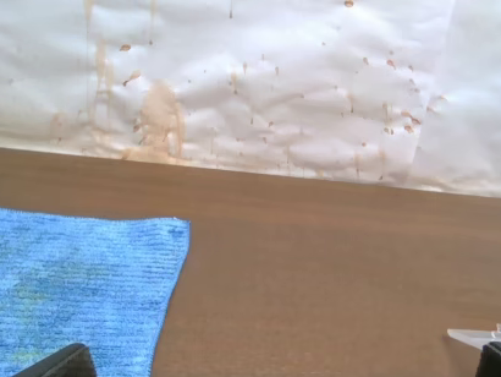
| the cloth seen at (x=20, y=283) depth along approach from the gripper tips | 194 mm |
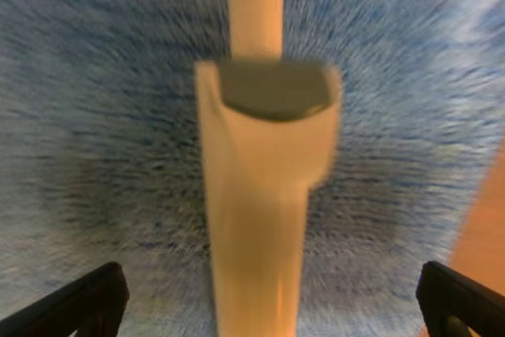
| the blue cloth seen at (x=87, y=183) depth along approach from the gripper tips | 13 mm |
